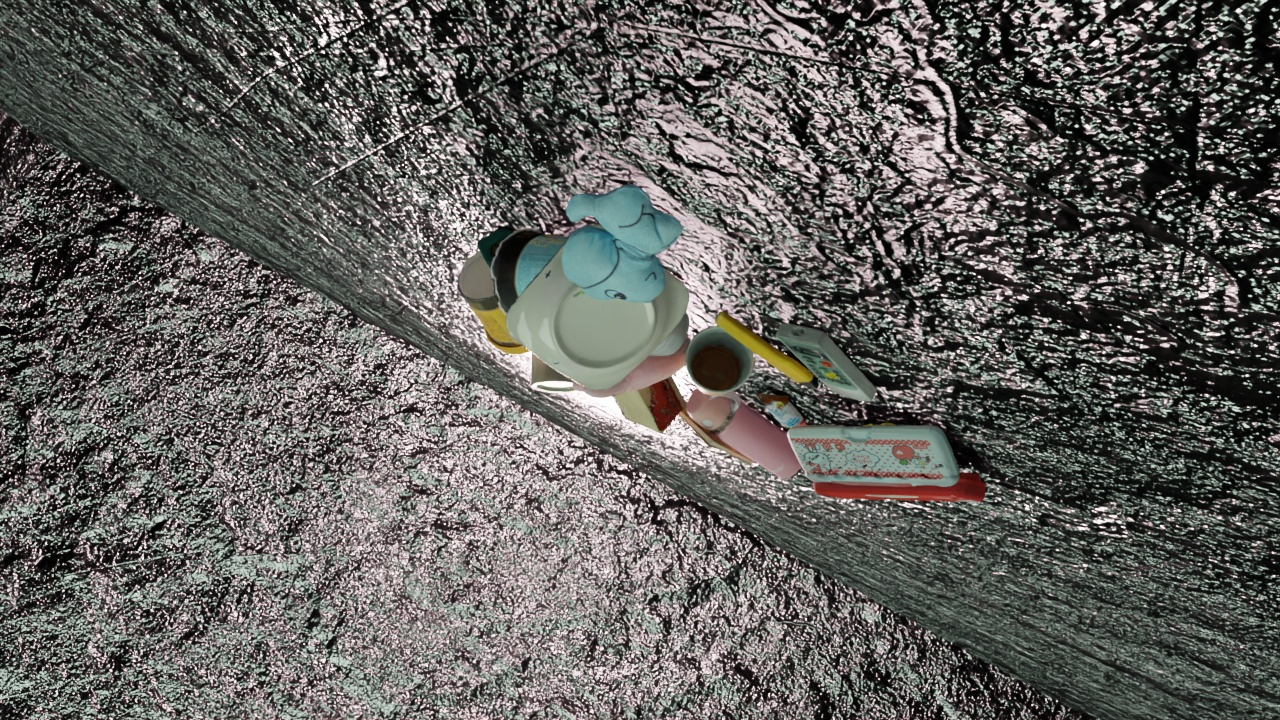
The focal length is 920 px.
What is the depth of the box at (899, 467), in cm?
107.7
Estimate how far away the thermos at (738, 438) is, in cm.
137.9
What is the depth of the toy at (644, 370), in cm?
115.3
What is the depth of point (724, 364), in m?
1.06
